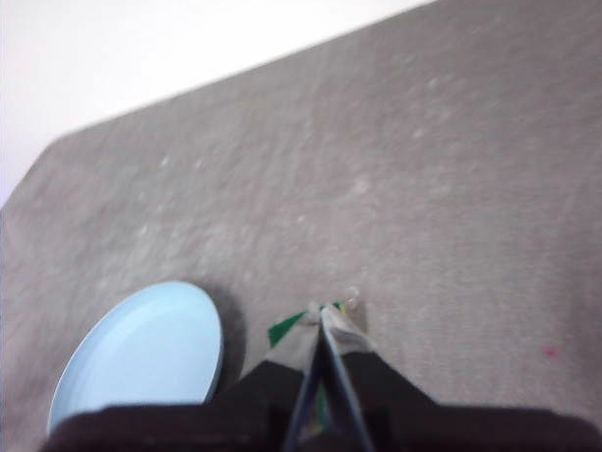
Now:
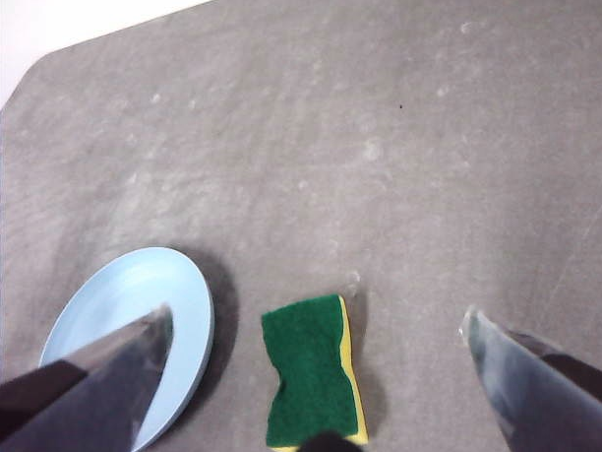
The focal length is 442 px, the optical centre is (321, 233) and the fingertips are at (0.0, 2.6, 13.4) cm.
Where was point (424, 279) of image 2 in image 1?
[416, 287]
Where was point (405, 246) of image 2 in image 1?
[398, 261]
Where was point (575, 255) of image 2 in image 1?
[549, 252]
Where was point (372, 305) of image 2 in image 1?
[371, 315]
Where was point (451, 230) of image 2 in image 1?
[436, 243]
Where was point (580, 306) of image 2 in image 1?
[558, 295]
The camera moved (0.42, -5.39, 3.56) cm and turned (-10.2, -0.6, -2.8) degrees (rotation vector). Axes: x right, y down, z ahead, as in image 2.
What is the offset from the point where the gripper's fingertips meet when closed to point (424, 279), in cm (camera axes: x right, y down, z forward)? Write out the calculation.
Same point in image 1: (416, 287)
Lens distortion: small
With the camera's turn undone = (416, 287) rotated by (10.2, 0.6, 2.8) degrees = (419, 213)
Parallax in y = 213 − 279 = -66 px
Pixels from centre = 213 − 233 = -20 px
Depth = (focal length × move down − pixels from centre × move ahead) ÷ parallax = (442 × (-5.39) − (-20) × 3.56) ÷ (-66) = (-2382.38 − (-71.2)) ÷ (-66) = -2311.18 ÷ (-66) = 35.0 cm
Right of the camera = (x − centre x) × depth ÷ focal length = (424 − 321) × 35.0 ÷ 442 = 8.2 cm
Down from the camera = (y − centre y) × depth ÷ focal length = (279 − 233) × 35.0 ÷ 442 = 3.6 cm
From the fingertips = (right, down, depth) − fingertips = (8.2, 3.6, 35.0) − (0.0, 2.6, 13.4) = (8.2, 1.0, 21.6) cm
Would closing now pinch that exact spot? no
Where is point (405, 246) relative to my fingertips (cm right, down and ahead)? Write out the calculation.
Same point in image 1: (398, 261)
Lens distortion: small
With the camera's turn undone = (398, 261) rotated by (10.2, 0.6, 2.8) degrees = (404, 186)
Parallax in y = 186 − 246 = -60 px
Pixels from centre = 186 − 233 = -47 px
Depth = (focal length × move down − pixels from centre × move ahead) ÷ parallax = (442 × (-5.39) − (-47) × 3.56) ÷ (-60) = (-2382.38 − (-167.32)) ÷ (-60) = -2215.06 ÷ (-60) = 36.9 cm
Right of the camera = (x − centre x) × depth ÷ focal length = (405 − 321) × 36.9 ÷ 442 = 7.0 cm
Down from the camera = (y − centre y) × depth ÷ focal length = (246 − 233) × 36.9 ÷ 442 = 1.1 cm
From the fingertips = (right, down, depth) − fingertips = (7.0, 1.1, 36.9) − (0.0, 2.6, 13.4) = (7.0, -1.5, 23.5) cm
Would closing now pinch that exact spot? no
